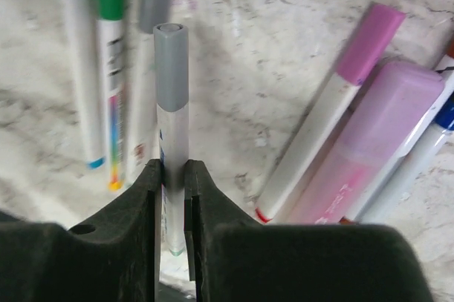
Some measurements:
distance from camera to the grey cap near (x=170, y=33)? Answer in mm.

106 mm

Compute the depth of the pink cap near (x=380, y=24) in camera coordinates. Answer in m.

0.121 m

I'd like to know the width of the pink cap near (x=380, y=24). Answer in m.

0.012 m

